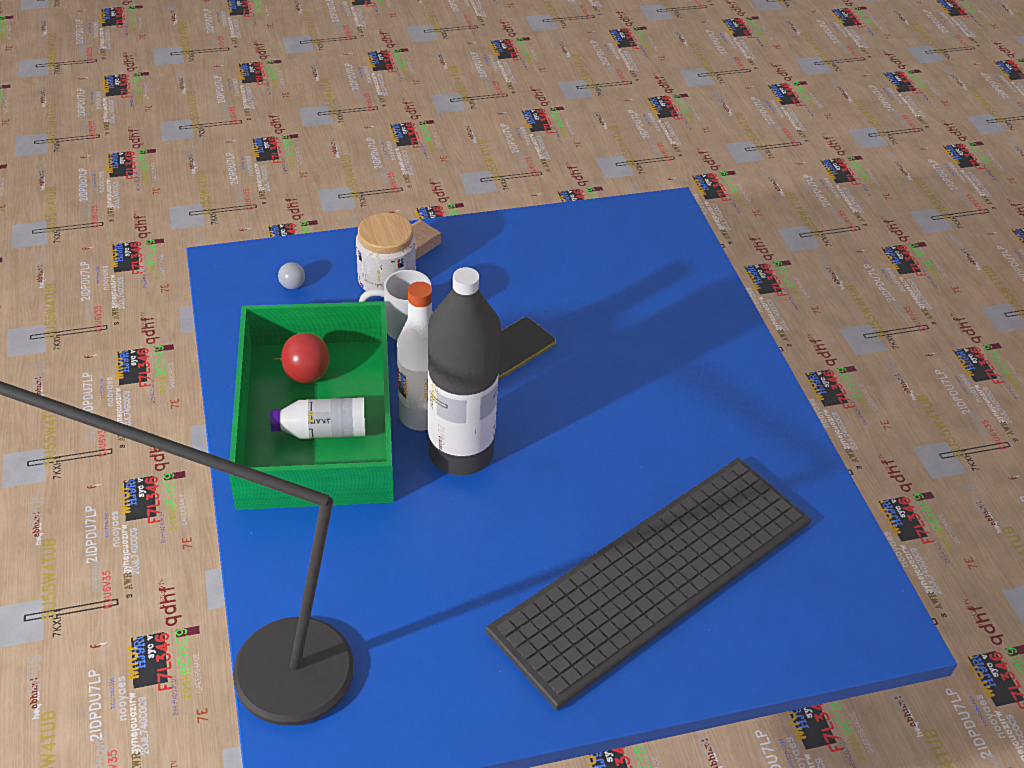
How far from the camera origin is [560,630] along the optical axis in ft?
4.693

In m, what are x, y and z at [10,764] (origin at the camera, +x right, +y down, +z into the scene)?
(-0.856, 0.650, 2.076)

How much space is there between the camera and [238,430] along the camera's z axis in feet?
5.093

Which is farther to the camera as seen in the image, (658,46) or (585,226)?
(658,46)

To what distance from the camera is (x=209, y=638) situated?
89.05 inches

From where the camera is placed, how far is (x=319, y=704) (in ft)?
4.416

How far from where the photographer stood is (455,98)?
3519 mm

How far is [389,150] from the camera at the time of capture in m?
3.331

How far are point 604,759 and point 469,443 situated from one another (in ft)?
2.786

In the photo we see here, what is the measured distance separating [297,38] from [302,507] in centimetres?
249.2

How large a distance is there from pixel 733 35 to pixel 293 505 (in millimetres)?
2784

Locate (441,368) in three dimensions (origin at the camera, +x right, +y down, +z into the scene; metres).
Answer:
(-0.085, -0.019, 1.468)

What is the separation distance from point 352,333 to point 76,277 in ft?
4.730

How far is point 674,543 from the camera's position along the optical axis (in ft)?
4.995

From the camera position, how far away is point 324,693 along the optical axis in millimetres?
1356

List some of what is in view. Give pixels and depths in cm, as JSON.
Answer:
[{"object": "jar", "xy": [384, 249], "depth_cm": 176.2}]

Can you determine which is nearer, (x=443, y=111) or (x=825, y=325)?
(x=825, y=325)

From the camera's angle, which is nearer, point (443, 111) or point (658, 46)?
point (443, 111)
